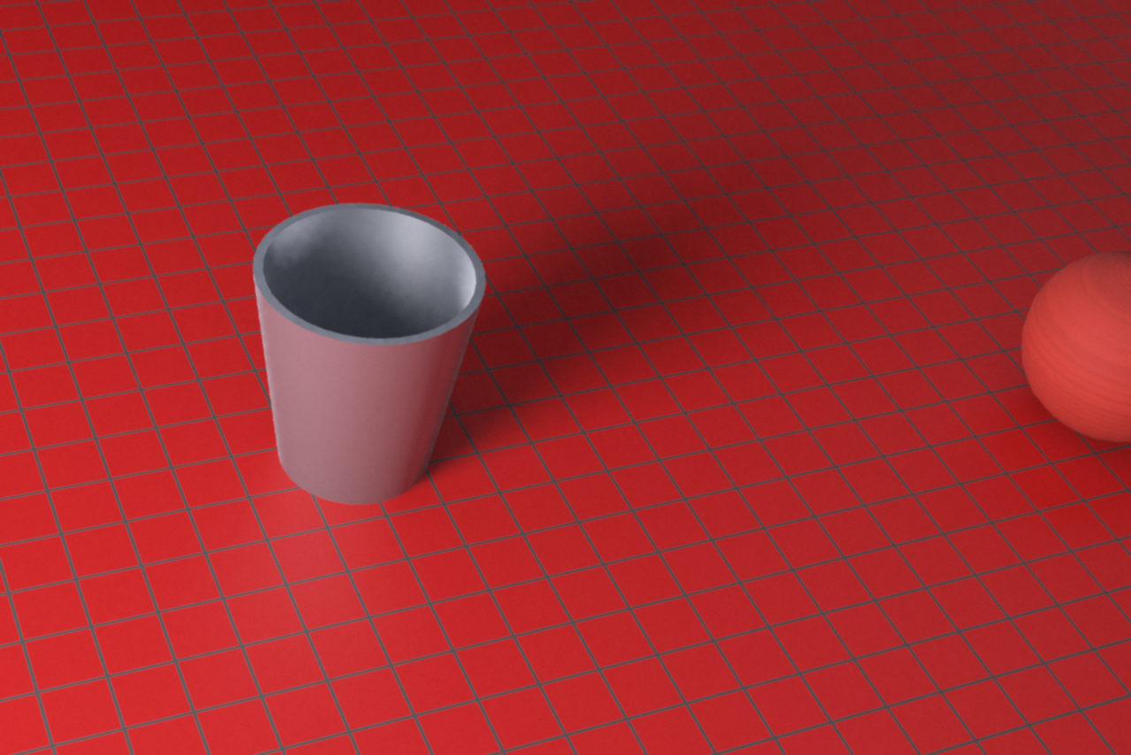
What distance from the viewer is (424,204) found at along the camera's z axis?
0.73 m

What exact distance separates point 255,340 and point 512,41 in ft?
0.80

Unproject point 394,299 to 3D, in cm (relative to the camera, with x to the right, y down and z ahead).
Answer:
(-5.6, -2.6, 61.3)

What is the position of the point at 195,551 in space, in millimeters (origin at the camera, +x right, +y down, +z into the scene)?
(-114, 54, 577)

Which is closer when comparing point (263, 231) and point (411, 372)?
point (411, 372)

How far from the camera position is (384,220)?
59.9 cm

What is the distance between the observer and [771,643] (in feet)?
1.91

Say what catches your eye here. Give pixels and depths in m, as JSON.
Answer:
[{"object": "cup", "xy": [356, 387], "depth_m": 0.559}]

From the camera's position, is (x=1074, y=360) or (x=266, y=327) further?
(x=1074, y=360)

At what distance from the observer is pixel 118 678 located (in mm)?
535

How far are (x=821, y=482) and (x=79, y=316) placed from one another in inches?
10.41

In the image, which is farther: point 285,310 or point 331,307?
point 331,307

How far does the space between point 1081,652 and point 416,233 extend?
251 mm

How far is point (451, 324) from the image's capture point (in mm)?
558

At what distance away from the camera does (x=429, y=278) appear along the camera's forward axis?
0.60 meters

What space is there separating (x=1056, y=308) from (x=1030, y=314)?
0.02 metres

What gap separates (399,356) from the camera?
55.2cm

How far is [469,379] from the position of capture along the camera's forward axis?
2.155 feet
